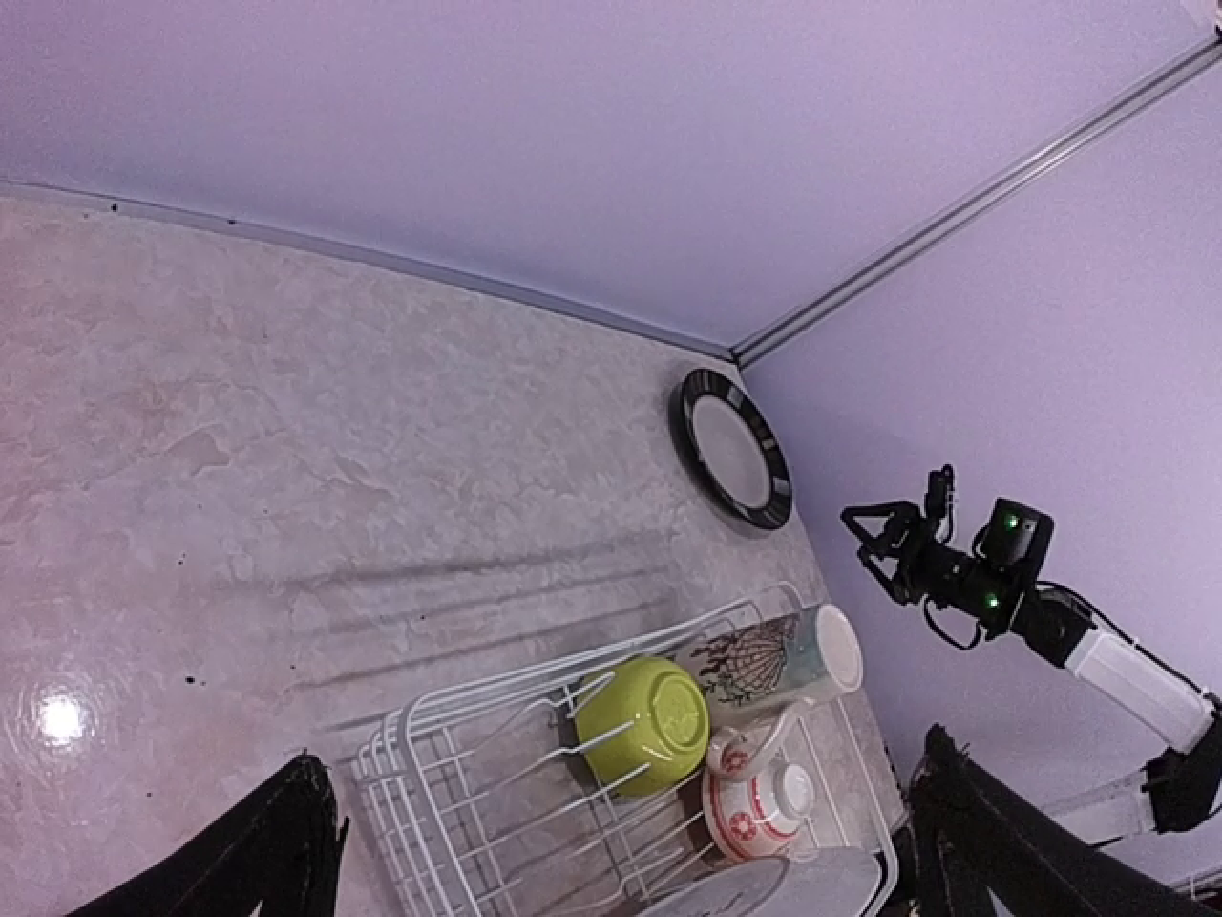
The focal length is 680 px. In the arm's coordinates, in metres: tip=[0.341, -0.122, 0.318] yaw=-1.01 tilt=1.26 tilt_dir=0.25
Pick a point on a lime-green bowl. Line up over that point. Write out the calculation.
Lime-green bowl: pixel (652, 696)
Going straight down, the gripper lands at: (211, 839)
Error right in the image ≈ 0.258 m
Error up in the image ≈ 0.136 m
Image right, in the arm's axes = (cos(yaw), sin(yaw)) = (cos(-1.01), sin(-1.01)) = (0.532, -0.847)
Image up, in the arm's axes = (-sin(yaw), cos(yaw)) = (0.847, 0.532)
Move = error right * image right + error up * image up = 0.258 * (0.532, -0.847) + 0.136 * (0.847, 0.532) = (0.252, -0.146) m
Target = tip + move = (0.341, -0.122) + (0.252, -0.146) = (0.593, -0.268) m
Distance to move = sqrt(0.252^2 + (-0.146)^2) = 0.291 m
Lined up already (within 0.02 m)? 0.291 >= 0.02, so no
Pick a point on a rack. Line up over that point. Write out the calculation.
Rack: pixel (489, 812)
Going straight down, the gripper lands at: (211, 839)
Error right in the image ≈ 0.177 m
Error up in the image ≈ 0.052 m
Image right, in the arm's axes = (cos(yaw), sin(yaw)) = (cos(-1.01), sin(-1.01)) = (0.532, -0.847)
Image up, in the arm's axes = (-sin(yaw), cos(yaw)) = (0.847, 0.532)
Move = error right * image right + error up * image up = 0.177 * (0.532, -0.847) + 0.052 * (0.847, 0.532) = (0.138, -0.122) m
Target = tip + move = (0.341, -0.122) + (0.138, -0.122) = (0.479, -0.244) m
Distance to move = sqrt(0.138^2 + (-0.122)^2) = 0.184 m
Lined up already (within 0.02 m)? 0.184 >= 0.02, so no
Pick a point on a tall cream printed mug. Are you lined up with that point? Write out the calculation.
Tall cream printed mug: pixel (760, 673)
Going straight down, the gripper lands at: (211, 839)
Error right in the image ≈ 0.342 m
Error up in the image ≈ 0.161 m
Image right, in the arm's axes = (cos(yaw), sin(yaw)) = (cos(-1.01), sin(-1.01)) = (0.532, -0.847)
Image up, in the arm's axes = (-sin(yaw), cos(yaw)) = (0.847, 0.532)
Move = error right * image right + error up * image up = 0.342 * (0.532, -0.847) + 0.161 * (0.847, 0.532) = (0.318, -0.204) m
Target = tip + move = (0.341, -0.122) + (0.318, -0.204) = (0.659, -0.326) m
Distance to move = sqrt(0.318^2 + (-0.204)^2) = 0.378 m
Lined up (within 0.02 m)? 0.378 >= 0.02, so no
